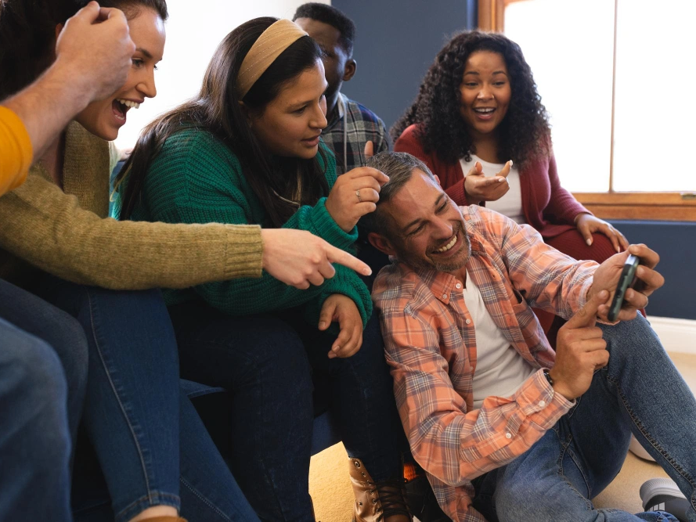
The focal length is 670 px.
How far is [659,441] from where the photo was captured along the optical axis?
1.37 metres

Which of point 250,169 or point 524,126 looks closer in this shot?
point 250,169

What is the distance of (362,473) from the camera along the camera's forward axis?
4.90 feet

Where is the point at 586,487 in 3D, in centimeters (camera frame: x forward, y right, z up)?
(148, 53, -50)

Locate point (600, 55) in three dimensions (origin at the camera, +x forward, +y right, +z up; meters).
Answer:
(3.24, 1.22, 1.00)

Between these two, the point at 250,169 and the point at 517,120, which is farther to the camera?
the point at 517,120

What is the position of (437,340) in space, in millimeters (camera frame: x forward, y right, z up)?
(1478, 198, -175)

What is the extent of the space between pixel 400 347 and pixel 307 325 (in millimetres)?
219

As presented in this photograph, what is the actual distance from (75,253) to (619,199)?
286 centimetres

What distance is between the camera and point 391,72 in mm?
3735

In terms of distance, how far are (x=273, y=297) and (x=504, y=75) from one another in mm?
1425

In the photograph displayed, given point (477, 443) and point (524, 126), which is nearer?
point (477, 443)

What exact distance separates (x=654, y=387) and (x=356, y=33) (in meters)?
2.97

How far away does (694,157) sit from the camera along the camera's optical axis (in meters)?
3.12

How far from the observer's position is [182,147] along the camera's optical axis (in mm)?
1394

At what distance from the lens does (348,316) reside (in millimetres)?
1383

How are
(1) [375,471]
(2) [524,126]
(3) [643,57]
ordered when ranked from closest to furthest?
(1) [375,471] < (2) [524,126] < (3) [643,57]

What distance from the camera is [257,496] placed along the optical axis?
1.23 metres

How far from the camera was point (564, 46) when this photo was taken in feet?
10.9

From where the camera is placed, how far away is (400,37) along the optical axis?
3657mm

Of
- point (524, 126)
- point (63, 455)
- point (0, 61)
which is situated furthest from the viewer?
point (524, 126)

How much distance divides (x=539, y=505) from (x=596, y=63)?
255cm

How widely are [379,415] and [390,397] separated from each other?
0.15 feet
